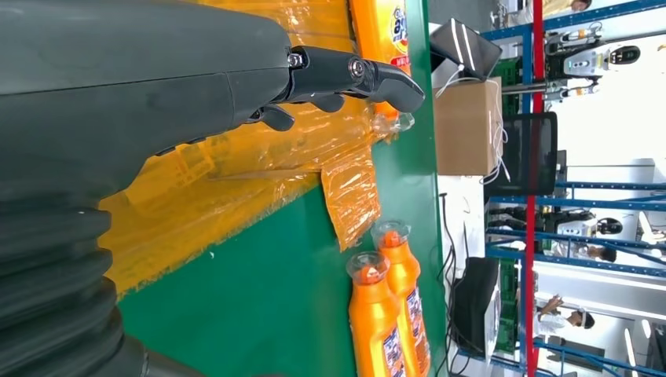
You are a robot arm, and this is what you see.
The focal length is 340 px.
Could you figure out which of the spot at pixel (386, 56) and the spot at pixel (115, 201) is farther away?
The spot at pixel (386, 56), by depth.
How far is the spot at pixel (128, 309) from me, looking through this camera? A rough figure will do.
Estimated at 24 centimetres.
Distance of the spot at pixel (115, 201) relative to the spot at pixel (128, 309)? A rough figure will do.
Somewhere around 8 centimetres.
